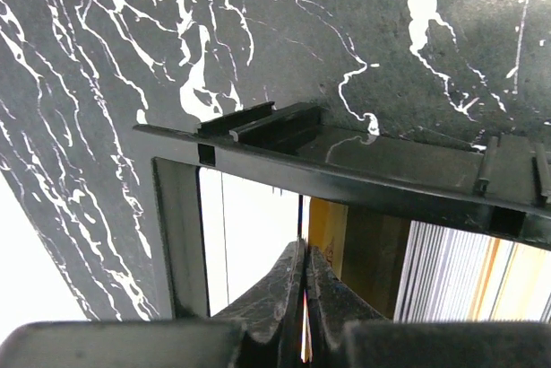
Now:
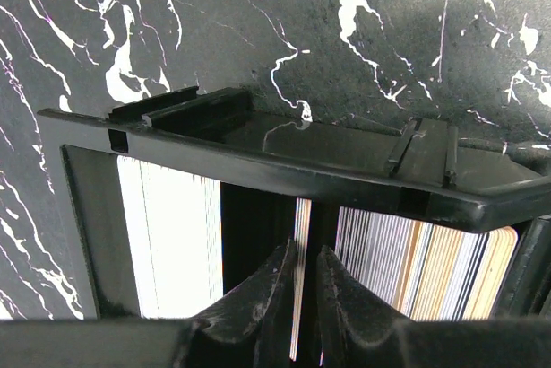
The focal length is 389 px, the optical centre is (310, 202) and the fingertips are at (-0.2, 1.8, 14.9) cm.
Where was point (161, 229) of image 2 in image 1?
[232, 235]
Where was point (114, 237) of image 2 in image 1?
[190, 243]
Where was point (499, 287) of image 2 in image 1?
out of view
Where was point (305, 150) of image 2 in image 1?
[380, 165]
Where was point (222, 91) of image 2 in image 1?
[295, 106]
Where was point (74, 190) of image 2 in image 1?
[160, 200]
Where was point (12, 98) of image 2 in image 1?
[97, 112]
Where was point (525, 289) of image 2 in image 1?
out of view
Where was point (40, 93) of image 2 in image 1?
[121, 108]
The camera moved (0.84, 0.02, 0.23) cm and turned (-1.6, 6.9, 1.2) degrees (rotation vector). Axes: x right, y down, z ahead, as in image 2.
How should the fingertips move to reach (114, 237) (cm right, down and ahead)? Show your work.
Match in image 1: (190, 243)
Lens distortion: small
Corrected for the turn = (190, 243) rotated by (1.6, -6.9, -1.2) degrees = (138, 237)
Parallax in x = 138 − 114 = 24 px
Pixels from centre = 138 − 310 = -172 px
Depth = (focal length × move right − pixels from centre × move ahead) / parallax = (389 × 0.84 − (-172) × 0.23) / 24 = (326.76 − (-39.56)) / 24 = 366.32 / 24 = 15.3 cm
Right of the camera = (x − centre x) × depth / focal length = (114 − 310) × 15.3 / 389 = -7.7 cm
Down from the camera = (y − centre y) × depth / focal length = (237 − 202) × 15.3 / 389 = 1.4 cm
Offset = (right, down, depth) − fingertips = (-7.7, 1.4, 15.3) − (-0.2, 1.8, 14.9) = (-7.5, -0.4, 0.4) cm
Would the fingertips close on that exact spot? no
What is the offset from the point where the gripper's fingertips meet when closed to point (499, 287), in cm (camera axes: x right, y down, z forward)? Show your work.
Match in image 1: out of view, so can't triangulate
Depth by eye ≈ 13.1 cm
Right of the camera = (x − centre x) × depth / focal length = (499 − 310) × 13.1 / 389 = 6.4 cm
Down from the camera = (y − centre y) × depth / focal length = (287 − 202) × 13.1 / 389 = 2.9 cm
Offset = (right, down, depth) − fingertips = (6.4, 2.9, 13.1) − (-0.2, 1.8, 14.9) = (6.6, 1.1, -1.8) cm
Would the fingertips close on that exact spot? no
